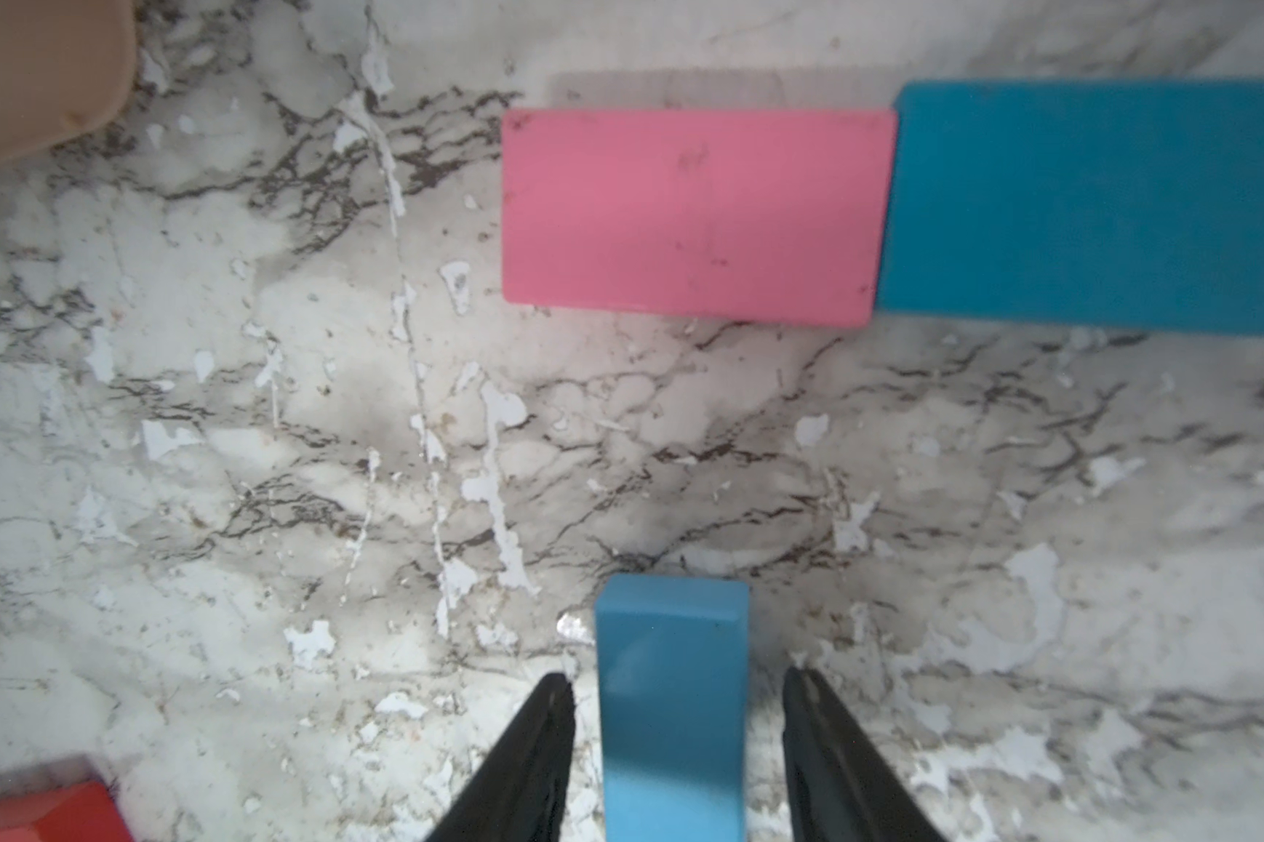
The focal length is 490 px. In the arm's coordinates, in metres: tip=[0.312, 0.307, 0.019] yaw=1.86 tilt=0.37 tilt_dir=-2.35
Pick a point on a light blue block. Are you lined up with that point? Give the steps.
Light blue block: at (673, 718)
Going straight down, the gripper lands at: (670, 705)
Error right in the picture: about 0.001 m
Error up in the picture: about 0.001 m
Picture right, in the arm's axes = (cos(yaw), sin(yaw)) = (cos(1.86), sin(1.86)) = (-0.285, 0.958)
Picture up, in the arm's axes = (-sin(yaw), cos(yaw)) = (-0.958, -0.285)
Move = error right * picture right + error up * picture up = 0.001 * (-0.285, 0.958) + 0.001 * (-0.958, -0.285) = (-0.001, 0.001) m
New position = tip + move = (0.312, 0.307) + (-0.001, 0.001) = (0.311, 0.308) m
Length of the move = sqrt((-0.001)^2 + 0.001^2) = 0.001 m
Lined up (within 0.02 m)? 0.001 < 0.02, so yes
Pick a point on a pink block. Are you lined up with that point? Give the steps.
Pink block: at (694, 216)
Going straight down, the gripper lands at: (670, 705)
Error right in the picture: about 0.005 m
Error up in the picture: about 0.082 m
Picture right, in the arm's axes = (cos(yaw), sin(yaw)) = (cos(1.86), sin(1.86)) = (-0.285, 0.958)
Picture up, in the arm's axes = (-sin(yaw), cos(yaw)) = (-0.958, -0.285)
Move = error right * picture right + error up * picture up = 0.005 * (-0.285, 0.958) + 0.082 * (-0.958, -0.285) = (-0.080, -0.019) m
New position = tip + move = (0.312, 0.307) + (-0.080, -0.019) = (0.232, 0.288) m
Length of the move = sqrt((-0.080)^2 + (-0.019)^2) = 0.082 m
Lined up (within 0.02 m)? 0.082 >= 0.02, so no
